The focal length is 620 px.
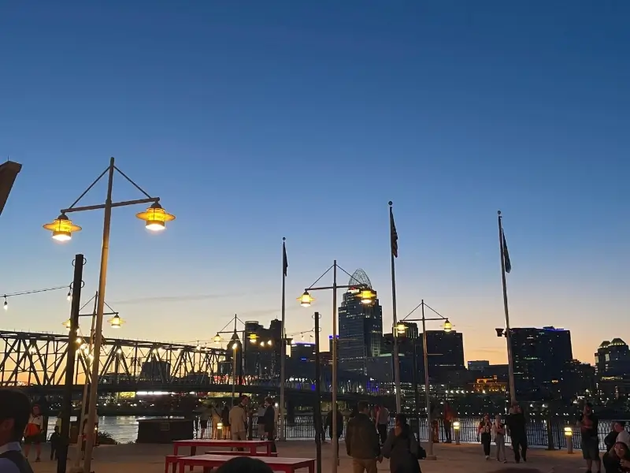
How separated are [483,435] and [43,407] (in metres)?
65.8

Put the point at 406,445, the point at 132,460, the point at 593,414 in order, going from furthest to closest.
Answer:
the point at 132,460 > the point at 593,414 > the point at 406,445

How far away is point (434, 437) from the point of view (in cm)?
3359

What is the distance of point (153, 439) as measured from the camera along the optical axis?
31.8 metres

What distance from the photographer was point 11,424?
11.9 feet

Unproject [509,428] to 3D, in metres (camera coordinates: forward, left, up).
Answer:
(23.48, -7.37, -7.28)

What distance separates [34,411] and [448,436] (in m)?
21.5

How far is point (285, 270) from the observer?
38.3 metres

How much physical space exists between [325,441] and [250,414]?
20.6 ft

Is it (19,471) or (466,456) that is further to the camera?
(466,456)

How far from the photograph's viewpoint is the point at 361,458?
1367 cm

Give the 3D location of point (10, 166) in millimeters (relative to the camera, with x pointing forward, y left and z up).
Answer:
(4211, 2072, 475)

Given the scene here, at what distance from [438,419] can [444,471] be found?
17.3 meters

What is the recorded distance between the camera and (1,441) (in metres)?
3.58

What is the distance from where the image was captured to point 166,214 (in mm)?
13680

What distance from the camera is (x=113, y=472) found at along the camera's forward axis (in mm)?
19391

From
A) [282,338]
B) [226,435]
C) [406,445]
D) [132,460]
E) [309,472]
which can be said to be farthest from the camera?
[282,338]

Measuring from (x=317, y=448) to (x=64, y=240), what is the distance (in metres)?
8.56

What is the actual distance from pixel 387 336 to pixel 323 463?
565 inches

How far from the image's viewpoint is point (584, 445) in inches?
717

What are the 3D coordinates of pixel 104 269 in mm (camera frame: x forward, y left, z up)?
(13812, 4705, -730)

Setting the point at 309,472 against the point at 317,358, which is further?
the point at 317,358

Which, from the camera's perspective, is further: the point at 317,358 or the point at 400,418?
the point at 317,358
